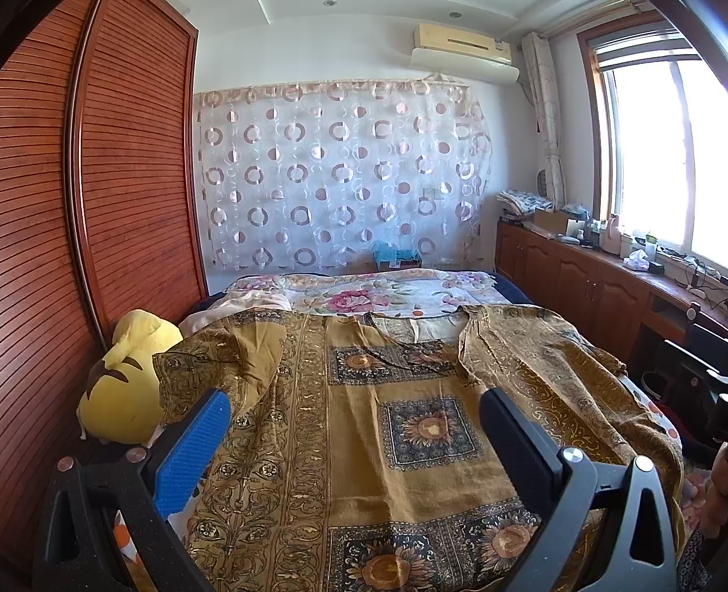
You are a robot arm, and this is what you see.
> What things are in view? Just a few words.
Bed, garment, yellow plush toy, louvred doors, curtains, air conditioner, window, cabinets, gripper jaws
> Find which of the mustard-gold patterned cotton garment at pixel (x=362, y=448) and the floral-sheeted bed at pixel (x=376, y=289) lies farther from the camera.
the floral-sheeted bed
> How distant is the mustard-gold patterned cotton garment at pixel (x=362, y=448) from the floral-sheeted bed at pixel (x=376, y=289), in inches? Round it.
45 inches
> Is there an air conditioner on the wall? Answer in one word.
Yes
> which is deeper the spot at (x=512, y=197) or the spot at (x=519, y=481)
the spot at (x=512, y=197)
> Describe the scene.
A bedroom seen from above the foot of a bed, with a patterned brown-gold garment spread out on it and two dark gripper jaws in front. Reddish-brown louvred doors stand on the left, and a long wooden cabinet runs beneath a bright window on the right. A sheer curtain with circle patterns hangs on the far wall.
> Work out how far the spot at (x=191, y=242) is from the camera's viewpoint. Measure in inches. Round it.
45 inches
